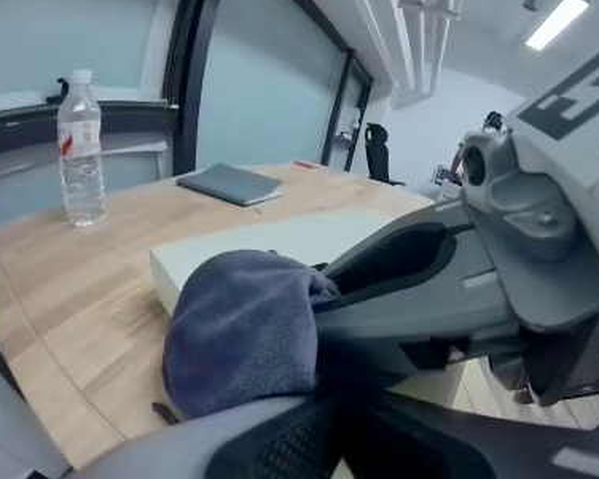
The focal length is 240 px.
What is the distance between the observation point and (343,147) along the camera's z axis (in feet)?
9.924

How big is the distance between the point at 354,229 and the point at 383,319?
21.8 centimetres

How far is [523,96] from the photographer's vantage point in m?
2.600

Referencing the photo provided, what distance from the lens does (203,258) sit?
191 mm

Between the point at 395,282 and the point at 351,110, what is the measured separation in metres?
3.192

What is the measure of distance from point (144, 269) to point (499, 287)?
326 mm

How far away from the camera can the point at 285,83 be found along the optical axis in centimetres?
153.8

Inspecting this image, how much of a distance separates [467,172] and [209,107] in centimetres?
127.0

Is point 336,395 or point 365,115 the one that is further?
point 365,115

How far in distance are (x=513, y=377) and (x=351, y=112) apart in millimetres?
3232

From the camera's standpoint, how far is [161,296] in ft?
0.657

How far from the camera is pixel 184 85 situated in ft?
2.858

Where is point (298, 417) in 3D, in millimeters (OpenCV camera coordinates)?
(-2, 48, 56)

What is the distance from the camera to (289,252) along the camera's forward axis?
22.2cm

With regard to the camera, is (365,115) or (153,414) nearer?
(153,414)

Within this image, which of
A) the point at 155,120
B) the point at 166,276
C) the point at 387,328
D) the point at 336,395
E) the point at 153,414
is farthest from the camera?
the point at 155,120

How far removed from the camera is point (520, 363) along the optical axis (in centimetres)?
8.8

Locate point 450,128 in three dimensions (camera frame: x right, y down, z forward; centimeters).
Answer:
(223.9, -180.7, 315.9)

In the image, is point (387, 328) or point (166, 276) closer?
point (387, 328)

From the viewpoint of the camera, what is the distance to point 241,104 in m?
1.273

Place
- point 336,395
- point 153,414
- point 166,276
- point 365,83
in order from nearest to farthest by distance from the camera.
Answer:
point 336,395 < point 153,414 < point 166,276 < point 365,83

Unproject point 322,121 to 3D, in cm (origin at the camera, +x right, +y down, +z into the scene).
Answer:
(19.4, -113.3, 222.2)

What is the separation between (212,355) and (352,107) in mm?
3275
